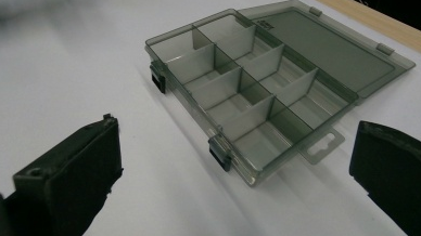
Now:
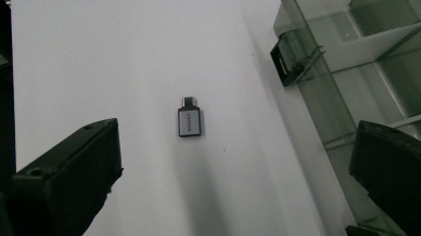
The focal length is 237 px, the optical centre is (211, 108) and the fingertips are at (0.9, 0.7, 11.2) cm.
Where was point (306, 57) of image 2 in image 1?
[162, 71]
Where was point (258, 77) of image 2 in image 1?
[147, 93]
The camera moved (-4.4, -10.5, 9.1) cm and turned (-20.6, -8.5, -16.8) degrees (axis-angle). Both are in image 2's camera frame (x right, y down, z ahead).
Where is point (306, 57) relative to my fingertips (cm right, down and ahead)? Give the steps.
In image 1: (162, 71)
Lens distortion: small
Without the rotation = (162, 71) rotated by (20.6, 8.5, 16.8) degrees = (221, -33)
Disparity in y = -33 - 57 = -90 px
Pixels from centre = -33 - 108 = -141 px
Depth = (focal length · move down - pixels from centre · move ahead) / disparity = (237 · (-10.5) - (-141) · 9.1) / (-90) = (-2488.5 - (-1283.1)) / (-90) = -1205.4 / (-90) = 13.4 cm
Right of the camera = (x - centre x) · depth / focal length = (306 - 211) · 13.4 / 237 = 5.4 cm
Down from the camera = (y - centre y) · depth / focal length = (57 - 108) · 13.4 / 237 = -2.9 cm
From the fingertips = (right, down, depth) - fingertips = (5.4, -2.9, 13.4) - (0.9, 0.7, 11.2) = (4.5, -3.6, 2.2) cm
Would closing now pinch that exact spot? no
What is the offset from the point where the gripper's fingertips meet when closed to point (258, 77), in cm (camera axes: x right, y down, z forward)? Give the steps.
In image 1: (147, 93)
Lens distortion: small
Without the rotation = (147, 93) rotated by (20.6, 8.5, 16.8) degrees = (199, -11)
Disparity in y = -11 - 77 = -88 px
Pixels from centre = -11 - 108 = -119 px
Depth = (focal length · move down - pixels from centre · move ahead) / disparity = (237 · (-10.5) - (-119) · 9.1) / (-88) = (-2488.5 - (-1082.9)) / (-88) = -1405.6 / (-88) = 16.0 cm
Right of the camera = (x - centre x) · depth / focal length = (258 - 211) · 16.0 / 237 = 3.2 cm
Down from the camera = (y - centre y) · depth / focal length = (77 - 108) · 16.0 / 237 = -2.1 cm
From the fingertips = (right, down, depth) - fingertips = (3.2, -2.1, 16.0) - (0.9, 0.7, 11.2) = (2.3, -2.8, 4.8) cm
Would closing now pinch that exact spot? no
